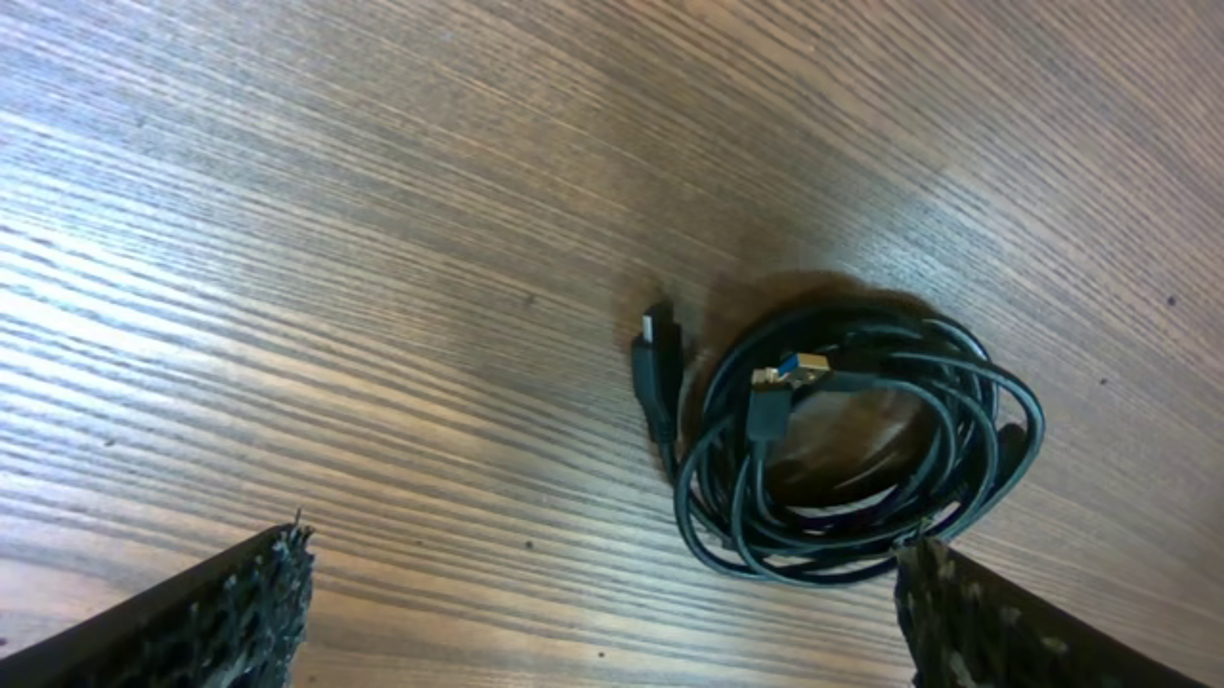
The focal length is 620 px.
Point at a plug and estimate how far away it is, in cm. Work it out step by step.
Pixel: (656, 360)
Opposite edges: (657, 304), (657, 442)
Size in pixels = 442 - 304 = 138 px
Actual size ≈ 4.8 cm
Depth = focal length · actual size / size in pixels = 620 · 4.8 / 138 = 21.6 cm
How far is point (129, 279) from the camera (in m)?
0.171
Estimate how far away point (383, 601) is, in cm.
25.4
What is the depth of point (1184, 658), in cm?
45.5
